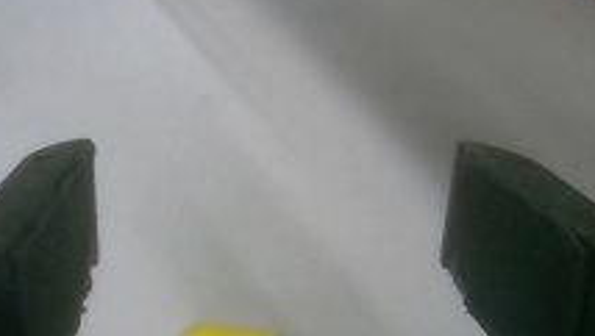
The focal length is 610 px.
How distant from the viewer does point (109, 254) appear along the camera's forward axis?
6.68 inches

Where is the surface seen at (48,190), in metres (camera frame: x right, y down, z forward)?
(-0.033, 0.003, 0.077)

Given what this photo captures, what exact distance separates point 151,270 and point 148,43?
80 millimetres

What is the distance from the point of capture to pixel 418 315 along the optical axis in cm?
17.2

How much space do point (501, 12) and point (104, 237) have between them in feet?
0.510

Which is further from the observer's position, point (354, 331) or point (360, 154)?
point (360, 154)

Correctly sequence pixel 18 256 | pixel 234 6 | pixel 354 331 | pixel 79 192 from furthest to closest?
pixel 234 6
pixel 354 331
pixel 79 192
pixel 18 256

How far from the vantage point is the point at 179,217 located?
176mm

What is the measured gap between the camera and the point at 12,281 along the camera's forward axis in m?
0.063

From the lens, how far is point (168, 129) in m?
0.189

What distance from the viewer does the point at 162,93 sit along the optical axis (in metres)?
0.194

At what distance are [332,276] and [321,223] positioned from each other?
0.016 metres

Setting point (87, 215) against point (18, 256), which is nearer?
point (18, 256)

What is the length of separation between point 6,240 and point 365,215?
12.9 cm

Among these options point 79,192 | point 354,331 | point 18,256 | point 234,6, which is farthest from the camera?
point 234,6

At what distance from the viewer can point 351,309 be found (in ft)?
0.561

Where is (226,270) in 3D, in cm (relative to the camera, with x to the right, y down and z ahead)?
(-2.0, 2.9, 17.1)

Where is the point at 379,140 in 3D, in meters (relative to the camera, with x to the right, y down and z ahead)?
(0.025, -0.009, 0.194)

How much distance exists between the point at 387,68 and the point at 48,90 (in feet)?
0.372

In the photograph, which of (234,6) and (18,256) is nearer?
(18,256)

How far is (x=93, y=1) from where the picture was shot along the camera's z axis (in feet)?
0.681

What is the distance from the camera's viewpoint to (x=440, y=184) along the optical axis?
0.623ft

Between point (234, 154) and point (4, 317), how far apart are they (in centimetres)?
12.6
